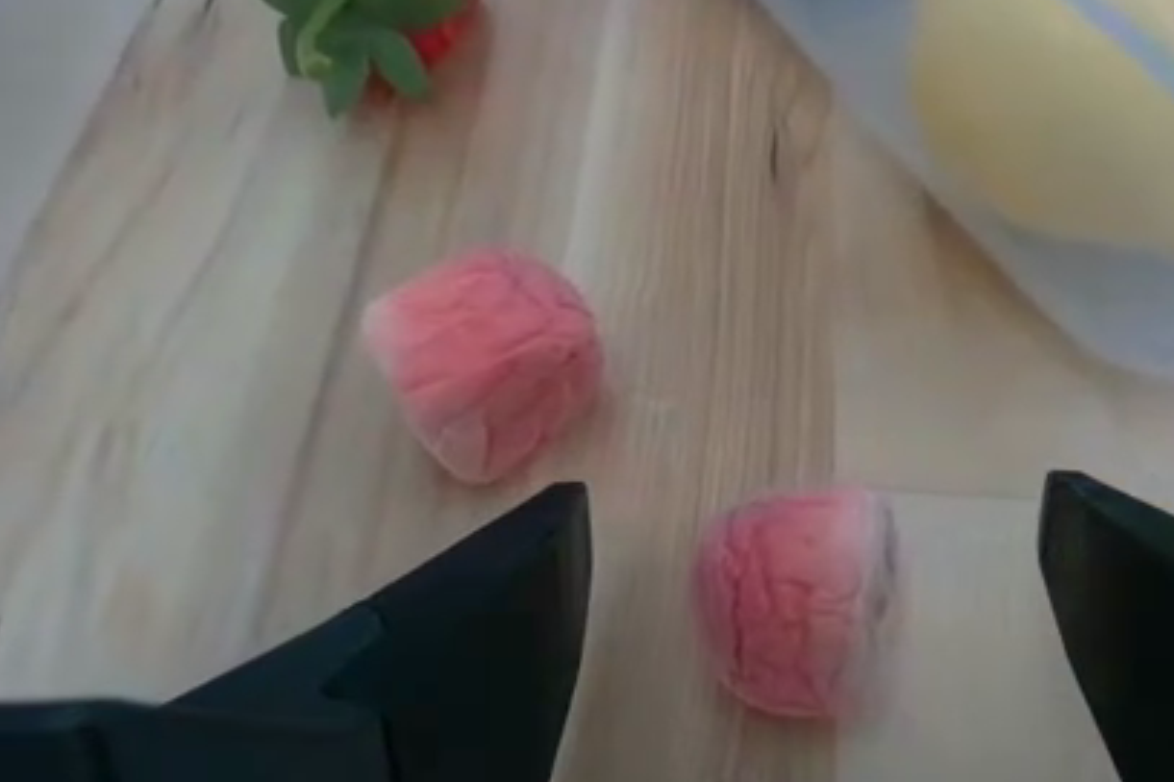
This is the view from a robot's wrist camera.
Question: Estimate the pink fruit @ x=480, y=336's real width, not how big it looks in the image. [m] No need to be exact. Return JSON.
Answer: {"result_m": 0.03}

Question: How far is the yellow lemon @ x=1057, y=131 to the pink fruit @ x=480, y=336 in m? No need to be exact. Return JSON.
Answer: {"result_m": 0.08}

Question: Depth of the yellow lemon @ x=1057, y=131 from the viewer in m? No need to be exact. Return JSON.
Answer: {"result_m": 0.12}

